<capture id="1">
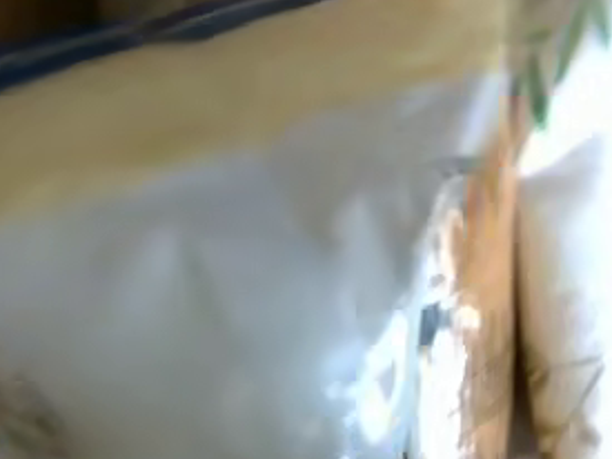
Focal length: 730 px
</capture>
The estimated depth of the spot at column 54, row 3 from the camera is 146 mm.
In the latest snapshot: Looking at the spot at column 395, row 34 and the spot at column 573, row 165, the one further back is the spot at column 573, row 165.
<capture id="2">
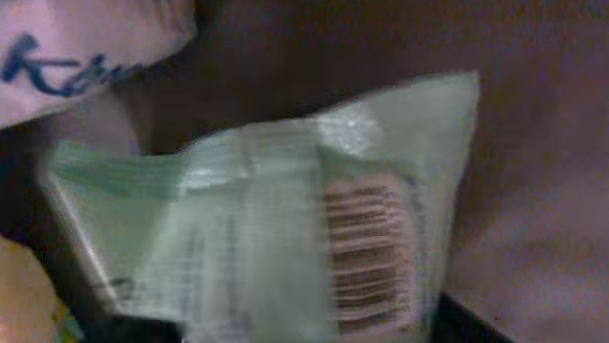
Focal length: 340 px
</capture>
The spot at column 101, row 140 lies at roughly 83 mm from the camera.
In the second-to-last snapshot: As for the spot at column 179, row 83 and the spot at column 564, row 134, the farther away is the spot at column 564, row 134.
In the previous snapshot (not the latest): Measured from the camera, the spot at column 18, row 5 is 144 mm away.
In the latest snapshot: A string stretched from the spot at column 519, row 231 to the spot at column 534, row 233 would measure 4 mm.
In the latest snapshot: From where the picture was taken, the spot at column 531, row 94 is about 81 mm away.
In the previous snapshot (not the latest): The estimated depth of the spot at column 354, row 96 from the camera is 90 mm.
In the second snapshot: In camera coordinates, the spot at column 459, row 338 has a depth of 63 mm.
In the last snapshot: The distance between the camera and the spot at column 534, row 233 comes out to 92 mm.
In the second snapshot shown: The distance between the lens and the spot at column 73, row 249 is 91 mm.
